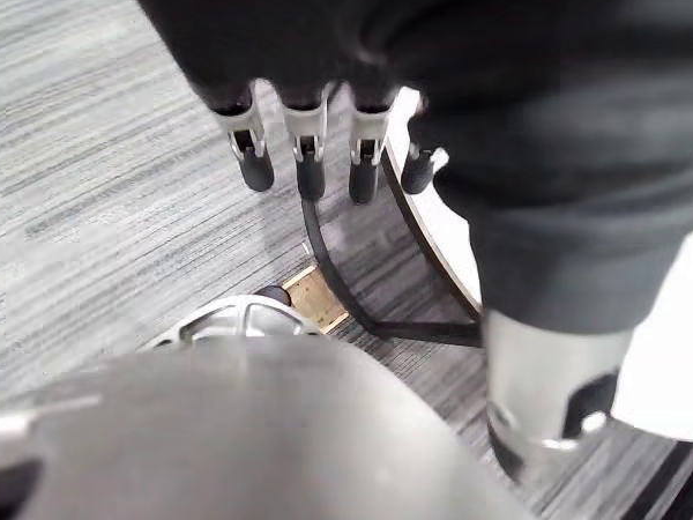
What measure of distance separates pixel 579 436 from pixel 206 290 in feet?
1.736

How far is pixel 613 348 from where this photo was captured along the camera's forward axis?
0.071 metres

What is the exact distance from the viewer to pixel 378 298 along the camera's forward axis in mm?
608

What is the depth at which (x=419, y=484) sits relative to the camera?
9.9cm

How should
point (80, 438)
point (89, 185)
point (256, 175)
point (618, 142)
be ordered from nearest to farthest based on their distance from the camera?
point (618, 142) < point (80, 438) < point (256, 175) < point (89, 185)

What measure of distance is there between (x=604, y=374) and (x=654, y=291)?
0.80 inches

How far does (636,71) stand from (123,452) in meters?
0.152

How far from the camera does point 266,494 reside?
9.2 centimetres

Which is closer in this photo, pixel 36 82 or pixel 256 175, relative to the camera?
pixel 256 175

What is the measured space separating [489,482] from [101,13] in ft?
2.582

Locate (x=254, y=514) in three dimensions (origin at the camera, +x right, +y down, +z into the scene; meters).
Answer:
(-0.024, 0.065, 0.087)

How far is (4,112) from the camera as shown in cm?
51.2

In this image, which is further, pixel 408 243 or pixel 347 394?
pixel 408 243

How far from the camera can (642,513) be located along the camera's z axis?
65.8 centimetres

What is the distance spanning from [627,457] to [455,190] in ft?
2.929

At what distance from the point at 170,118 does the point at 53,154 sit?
0.564 feet

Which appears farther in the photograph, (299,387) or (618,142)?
(299,387)

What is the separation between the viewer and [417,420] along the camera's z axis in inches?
4.93

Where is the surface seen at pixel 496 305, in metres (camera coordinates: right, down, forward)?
(0.034, 0.010, 0.080)

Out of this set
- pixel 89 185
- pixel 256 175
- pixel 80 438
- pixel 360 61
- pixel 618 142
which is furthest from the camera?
pixel 89 185

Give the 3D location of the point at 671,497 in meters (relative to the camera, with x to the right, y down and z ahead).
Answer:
(0.658, 0.480, 0.675)

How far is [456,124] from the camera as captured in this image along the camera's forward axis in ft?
0.216

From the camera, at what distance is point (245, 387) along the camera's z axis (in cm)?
13.7
